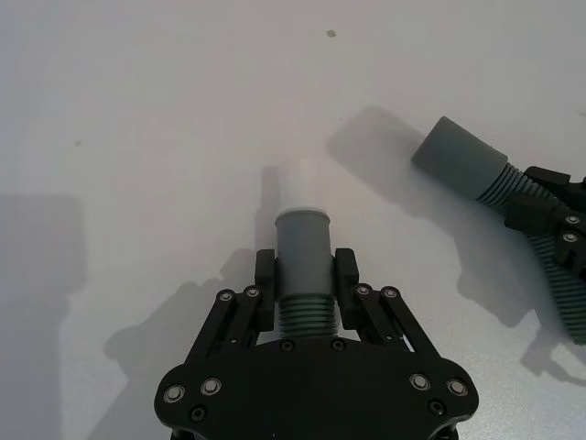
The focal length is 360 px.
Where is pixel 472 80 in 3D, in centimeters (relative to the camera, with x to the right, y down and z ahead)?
(11.6, -9.1, 23.0)

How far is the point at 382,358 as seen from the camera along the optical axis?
0.368 ft

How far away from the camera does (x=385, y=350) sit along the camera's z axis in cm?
11.5

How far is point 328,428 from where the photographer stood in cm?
9.3

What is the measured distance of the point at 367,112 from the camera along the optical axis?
0.683 feet

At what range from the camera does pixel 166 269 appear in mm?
164

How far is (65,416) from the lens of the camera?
0.455 ft

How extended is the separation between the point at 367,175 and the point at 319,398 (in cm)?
12.9

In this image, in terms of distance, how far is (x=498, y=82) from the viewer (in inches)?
9.23

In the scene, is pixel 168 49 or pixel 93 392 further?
pixel 168 49

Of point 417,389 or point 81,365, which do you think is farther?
point 81,365

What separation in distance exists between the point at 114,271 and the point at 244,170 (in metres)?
0.076

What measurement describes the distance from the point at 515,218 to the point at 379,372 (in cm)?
11.8

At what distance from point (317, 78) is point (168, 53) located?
8.2 cm

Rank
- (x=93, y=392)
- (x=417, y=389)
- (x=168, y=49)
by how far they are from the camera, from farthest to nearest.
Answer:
(x=168, y=49)
(x=93, y=392)
(x=417, y=389)

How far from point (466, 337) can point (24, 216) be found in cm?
21.9

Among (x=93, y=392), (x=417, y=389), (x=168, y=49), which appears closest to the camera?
(x=417, y=389)

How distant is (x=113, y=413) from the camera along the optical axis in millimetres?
143

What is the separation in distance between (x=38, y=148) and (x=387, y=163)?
6.89 inches

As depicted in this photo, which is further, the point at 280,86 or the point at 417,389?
the point at 280,86

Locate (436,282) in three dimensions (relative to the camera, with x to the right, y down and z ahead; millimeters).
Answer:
(77, 33, 191)

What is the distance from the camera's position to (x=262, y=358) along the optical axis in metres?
0.112

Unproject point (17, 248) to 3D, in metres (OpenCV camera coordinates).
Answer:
(-0.117, 0.012, 0.151)
